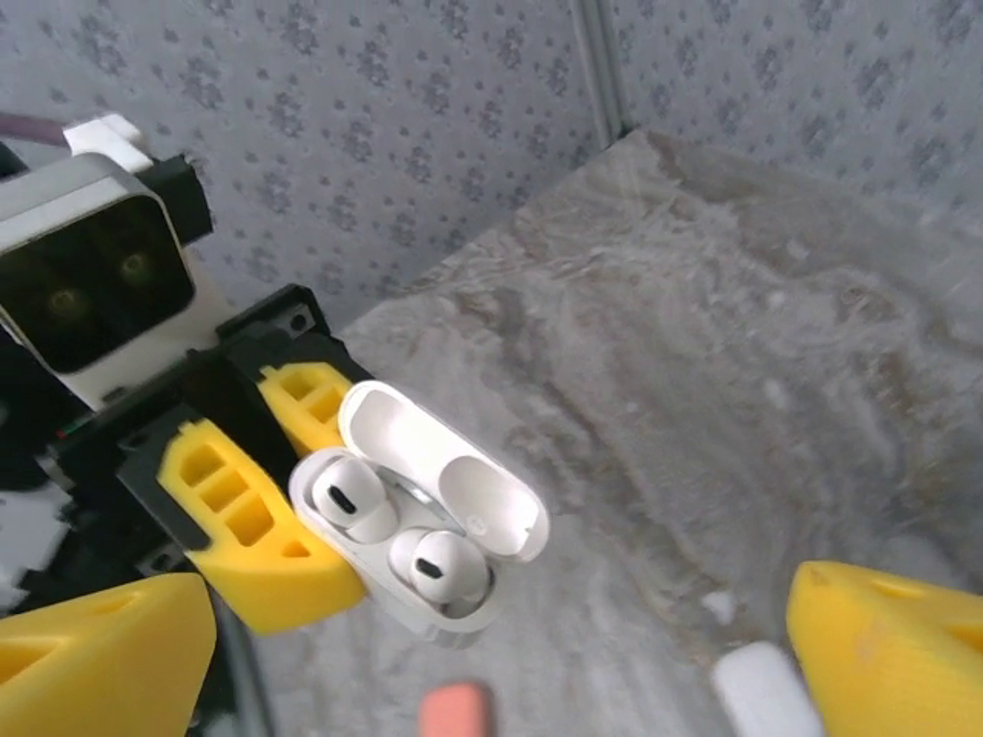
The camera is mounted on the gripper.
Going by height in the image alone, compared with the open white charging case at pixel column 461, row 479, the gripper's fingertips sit lower.
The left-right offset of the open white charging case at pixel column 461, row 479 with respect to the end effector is 0.8 cm to the left.
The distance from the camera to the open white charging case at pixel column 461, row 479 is 13.8 cm.
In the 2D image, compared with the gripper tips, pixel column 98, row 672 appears lower.
